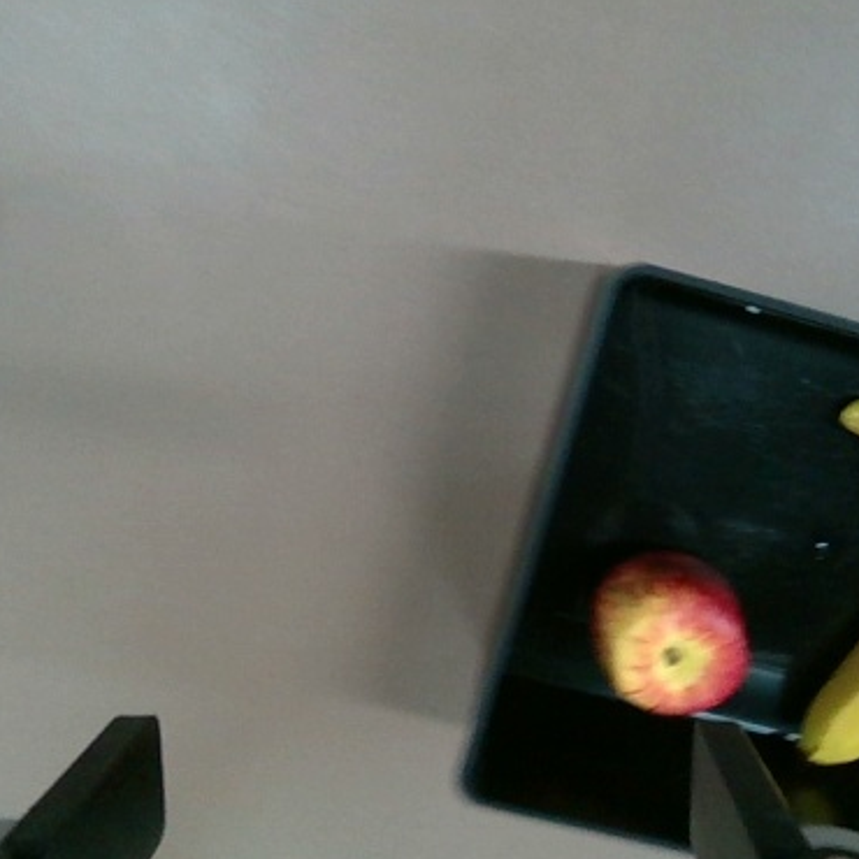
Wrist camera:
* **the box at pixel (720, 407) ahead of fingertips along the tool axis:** 11 inches
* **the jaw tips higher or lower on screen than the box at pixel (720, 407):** lower
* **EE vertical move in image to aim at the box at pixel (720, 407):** up
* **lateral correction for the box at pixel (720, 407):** right
